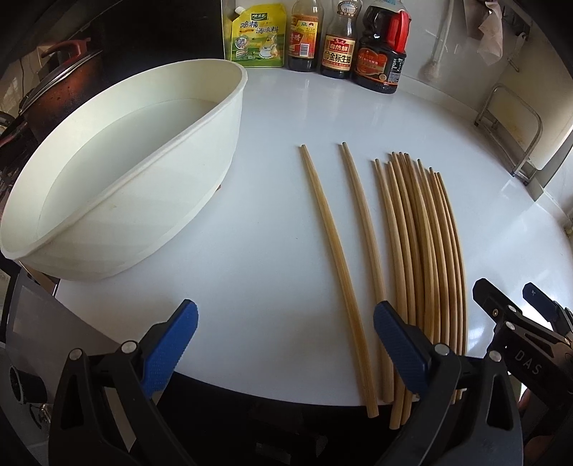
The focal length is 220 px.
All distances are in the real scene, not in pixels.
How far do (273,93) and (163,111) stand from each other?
17.3cm

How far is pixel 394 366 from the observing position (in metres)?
0.113

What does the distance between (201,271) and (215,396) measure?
83mm

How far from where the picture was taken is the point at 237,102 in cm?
12.4

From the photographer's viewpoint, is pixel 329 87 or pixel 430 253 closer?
pixel 430 253

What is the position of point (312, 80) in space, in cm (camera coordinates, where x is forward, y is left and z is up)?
(33.8, -5.0, 30.7)

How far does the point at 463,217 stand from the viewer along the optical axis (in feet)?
0.601

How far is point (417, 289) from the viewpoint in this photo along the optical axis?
0.450 ft

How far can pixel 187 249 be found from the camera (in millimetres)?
149

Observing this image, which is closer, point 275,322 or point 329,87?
point 275,322

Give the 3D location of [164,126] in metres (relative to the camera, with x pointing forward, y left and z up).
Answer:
(0.196, 0.138, 0.129)

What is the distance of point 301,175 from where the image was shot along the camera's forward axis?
191 mm

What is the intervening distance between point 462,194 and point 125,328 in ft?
1.192

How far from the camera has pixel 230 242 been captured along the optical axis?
154mm

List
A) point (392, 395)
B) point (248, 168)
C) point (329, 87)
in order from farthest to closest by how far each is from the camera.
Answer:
point (329, 87), point (248, 168), point (392, 395)

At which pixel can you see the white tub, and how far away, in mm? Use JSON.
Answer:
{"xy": [150, 179], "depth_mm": 85}

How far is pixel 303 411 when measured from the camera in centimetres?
10.0

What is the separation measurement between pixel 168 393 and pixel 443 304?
0.201 metres
